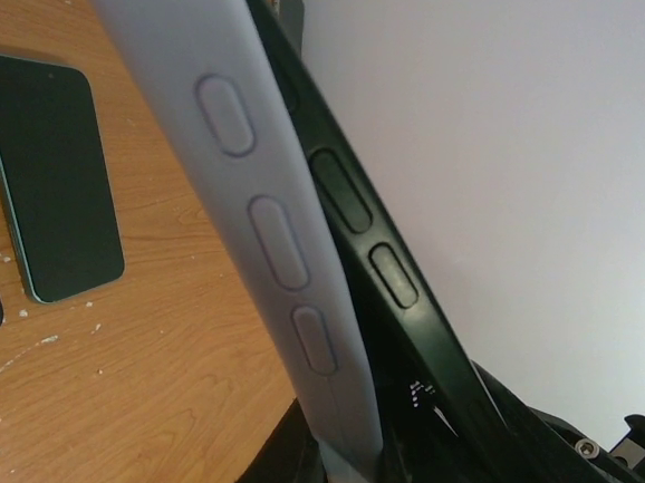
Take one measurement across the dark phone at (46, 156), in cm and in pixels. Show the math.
True size ≈ 14.5 cm
Edge pixels: (28, 61), (74, 294)
Size in the image = √((74 − 28)² + (294 − 61)²) = 237 px
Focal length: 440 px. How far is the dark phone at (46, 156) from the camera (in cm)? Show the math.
Distance from the camera = focal length × true size / size in the image = 440 × 14.5 / 237 = 26.9 cm
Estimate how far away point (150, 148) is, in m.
0.360
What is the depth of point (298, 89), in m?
0.052
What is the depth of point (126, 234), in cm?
33.5
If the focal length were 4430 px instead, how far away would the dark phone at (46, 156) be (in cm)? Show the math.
Distance from the camera = focal length × true size / size in the image = 4430 × 14.5 / 237 = 271.0 cm
